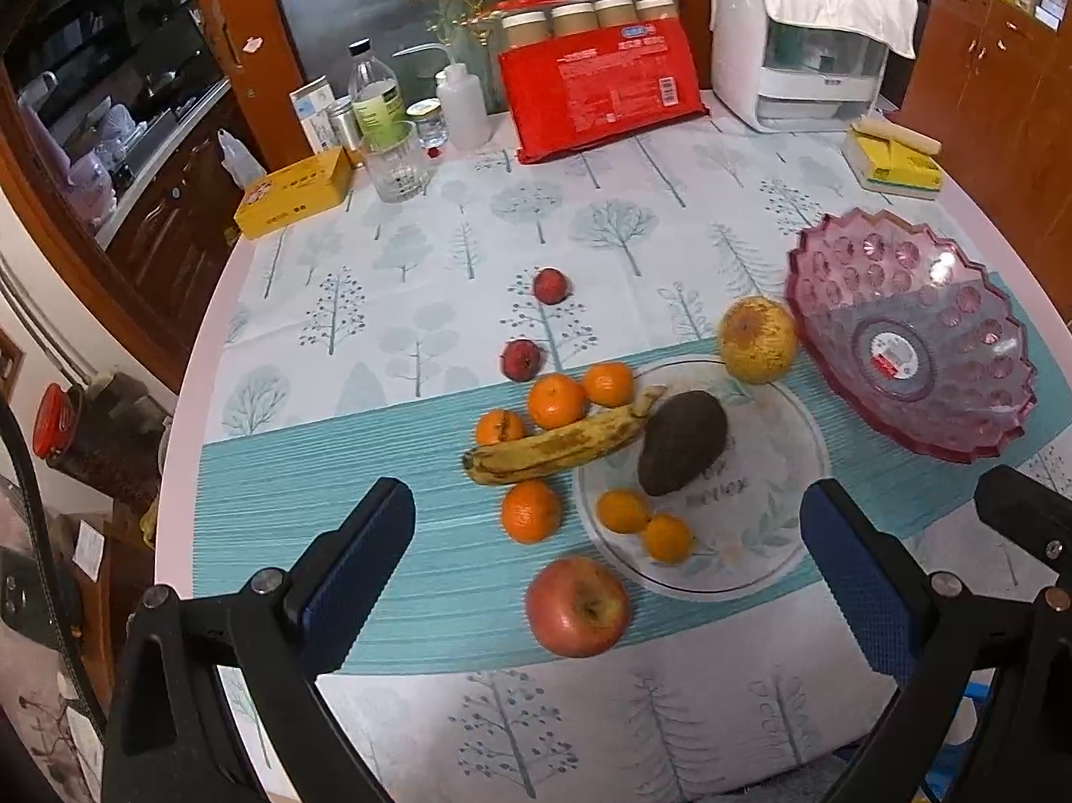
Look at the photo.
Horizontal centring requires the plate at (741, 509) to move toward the left.
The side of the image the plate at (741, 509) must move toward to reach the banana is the left.
